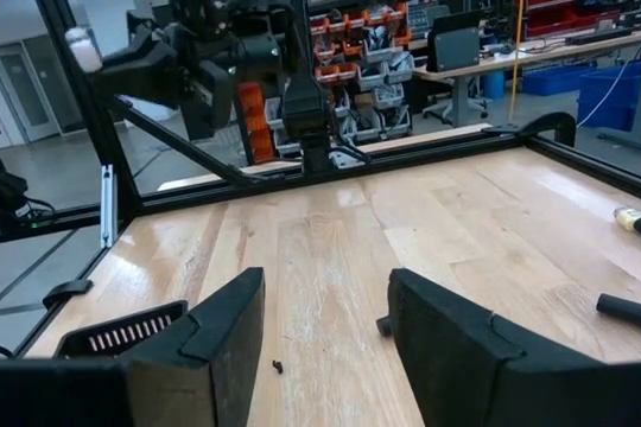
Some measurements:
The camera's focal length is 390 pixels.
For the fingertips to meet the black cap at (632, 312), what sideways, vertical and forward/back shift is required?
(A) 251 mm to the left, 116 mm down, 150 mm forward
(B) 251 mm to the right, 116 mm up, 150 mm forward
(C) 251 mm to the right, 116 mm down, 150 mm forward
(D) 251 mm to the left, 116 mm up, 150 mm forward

(C) 251 mm to the right, 116 mm down, 150 mm forward

